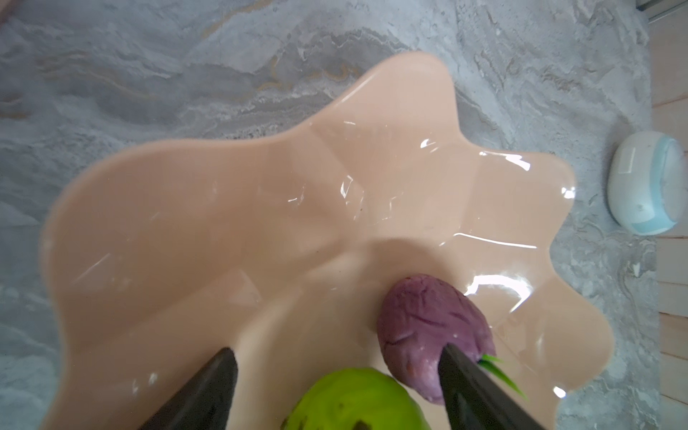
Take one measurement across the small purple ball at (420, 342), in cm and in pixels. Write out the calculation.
Real size ~ 5.2 cm
Edge pixels: (390, 371), (467, 298)
Apparent size = sqrt((467 - 390)**2 + (371 - 298)**2) = 106 px
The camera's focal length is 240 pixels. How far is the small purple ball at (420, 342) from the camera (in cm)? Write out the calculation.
Depth = focal length * real size / apparent size = 240 * 5.2 / 106 = 11.8 cm
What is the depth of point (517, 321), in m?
0.153
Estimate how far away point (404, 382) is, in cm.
11.5
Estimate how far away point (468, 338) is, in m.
0.111
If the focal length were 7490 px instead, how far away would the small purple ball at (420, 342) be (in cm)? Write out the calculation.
Depth = focal length * real size / apparent size = 7490 * 5.2 / 106 = 367.4 cm
